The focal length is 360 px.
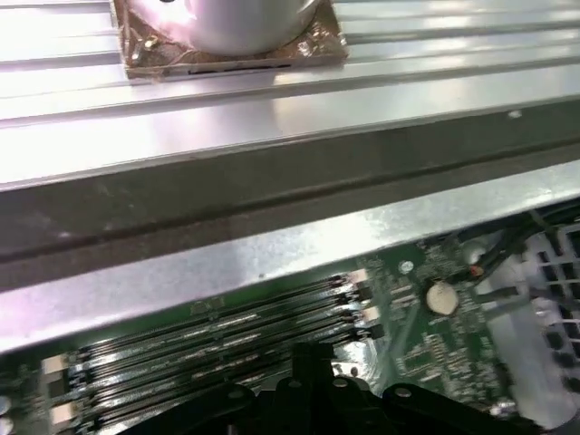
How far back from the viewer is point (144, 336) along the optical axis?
17.8 centimetres

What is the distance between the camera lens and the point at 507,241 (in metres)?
0.252

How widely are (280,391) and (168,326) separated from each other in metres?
0.096

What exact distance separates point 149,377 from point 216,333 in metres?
0.037

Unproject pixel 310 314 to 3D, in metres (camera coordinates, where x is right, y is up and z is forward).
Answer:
(0.013, -0.051, 0.199)

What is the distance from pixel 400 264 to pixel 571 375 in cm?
14.9

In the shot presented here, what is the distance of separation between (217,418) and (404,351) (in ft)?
0.473

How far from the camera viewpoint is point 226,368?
0.183 metres

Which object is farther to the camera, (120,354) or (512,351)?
(512,351)

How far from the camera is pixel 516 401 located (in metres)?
0.216

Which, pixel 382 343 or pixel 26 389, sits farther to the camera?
pixel 382 343

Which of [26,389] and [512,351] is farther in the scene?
[512,351]

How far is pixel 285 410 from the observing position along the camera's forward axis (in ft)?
0.311

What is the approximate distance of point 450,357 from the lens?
0.215 meters

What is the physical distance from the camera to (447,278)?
22.6cm

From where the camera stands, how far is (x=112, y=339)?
0.174m

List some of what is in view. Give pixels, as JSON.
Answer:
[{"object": "case wall", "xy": [272, 257]}]

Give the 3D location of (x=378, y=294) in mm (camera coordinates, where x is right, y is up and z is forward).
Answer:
(54, -43, 214)
